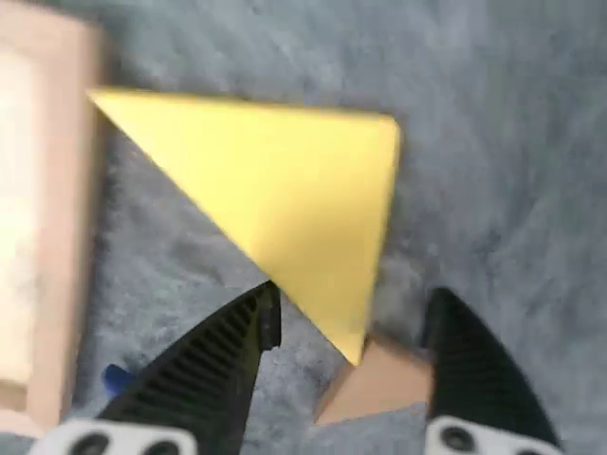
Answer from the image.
Question: Where along the depth axis is the surface at (x=340, y=353), counting from the camera, in centimeters?
Answer: 13.7 cm

Question: What is the distance between the yellow triangle at (x=285, y=181) and the surface at (x=552, y=415), measured point to point, in centimeters?
Answer: 12.3 cm

Question: What's the z-distance of the surface at (x=217, y=152) from the camera, in centimeters?
Answer: 10.5 cm

